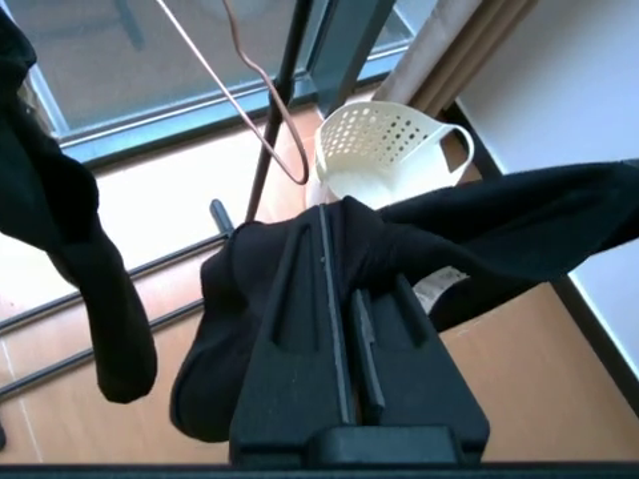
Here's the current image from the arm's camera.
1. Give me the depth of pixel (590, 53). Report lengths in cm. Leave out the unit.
123.0
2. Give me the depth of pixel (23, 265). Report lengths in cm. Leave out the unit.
114.4
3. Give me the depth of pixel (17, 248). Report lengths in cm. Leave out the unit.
116.0
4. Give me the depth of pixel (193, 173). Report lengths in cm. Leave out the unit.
138.3
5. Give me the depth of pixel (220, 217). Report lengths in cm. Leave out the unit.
131.9
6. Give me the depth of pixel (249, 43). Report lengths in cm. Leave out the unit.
129.3
